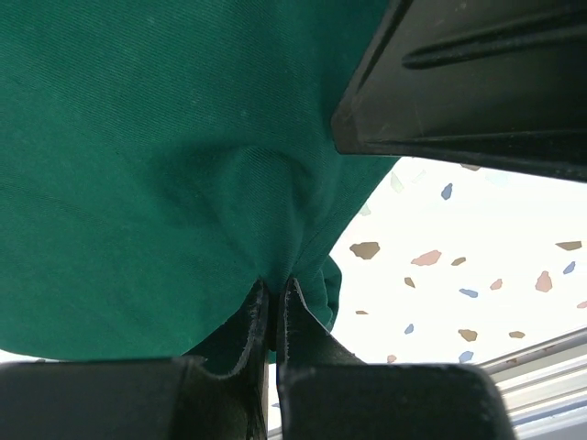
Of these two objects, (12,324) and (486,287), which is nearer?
(12,324)

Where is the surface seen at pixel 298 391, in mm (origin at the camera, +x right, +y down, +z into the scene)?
(0, 15, 32)

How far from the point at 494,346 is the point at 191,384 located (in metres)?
0.316

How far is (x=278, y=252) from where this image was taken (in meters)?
0.145

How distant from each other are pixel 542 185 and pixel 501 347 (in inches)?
5.65

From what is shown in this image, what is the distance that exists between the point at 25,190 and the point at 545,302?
0.339 m

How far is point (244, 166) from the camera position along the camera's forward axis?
14.7 centimetres

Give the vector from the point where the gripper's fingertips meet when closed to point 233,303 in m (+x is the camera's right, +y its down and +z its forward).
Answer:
(-0.028, 0.020, 0.048)

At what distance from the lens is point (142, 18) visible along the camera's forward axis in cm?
12.5

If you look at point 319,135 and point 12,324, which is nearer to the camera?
point 319,135

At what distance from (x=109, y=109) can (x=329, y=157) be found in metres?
0.089

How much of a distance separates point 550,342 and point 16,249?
1.230 ft

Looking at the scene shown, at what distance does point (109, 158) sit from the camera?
0.151 meters

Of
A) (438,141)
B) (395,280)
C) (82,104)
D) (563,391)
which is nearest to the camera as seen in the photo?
(438,141)

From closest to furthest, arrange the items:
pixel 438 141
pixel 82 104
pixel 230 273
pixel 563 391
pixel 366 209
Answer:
pixel 438 141
pixel 82 104
pixel 230 273
pixel 366 209
pixel 563 391

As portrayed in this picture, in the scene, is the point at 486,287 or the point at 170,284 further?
the point at 486,287

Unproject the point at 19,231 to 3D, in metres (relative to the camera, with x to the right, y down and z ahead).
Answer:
(-0.142, 0.004, 0.180)

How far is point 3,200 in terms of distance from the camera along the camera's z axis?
172 mm

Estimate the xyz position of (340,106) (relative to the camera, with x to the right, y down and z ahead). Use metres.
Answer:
(0.012, -0.035, 0.107)

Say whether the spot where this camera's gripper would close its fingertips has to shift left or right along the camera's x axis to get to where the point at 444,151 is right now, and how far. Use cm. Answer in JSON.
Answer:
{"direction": "right", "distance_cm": 4.4}

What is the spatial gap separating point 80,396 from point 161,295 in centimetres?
18.3

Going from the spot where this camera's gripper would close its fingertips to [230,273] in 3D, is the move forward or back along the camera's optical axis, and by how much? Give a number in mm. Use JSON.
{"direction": "forward", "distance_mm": 40}

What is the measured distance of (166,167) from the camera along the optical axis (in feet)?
0.497

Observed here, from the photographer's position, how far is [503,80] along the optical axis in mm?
74

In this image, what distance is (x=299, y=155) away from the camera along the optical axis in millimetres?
145

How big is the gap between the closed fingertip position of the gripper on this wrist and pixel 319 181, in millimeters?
46

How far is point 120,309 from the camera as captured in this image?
20.6 centimetres
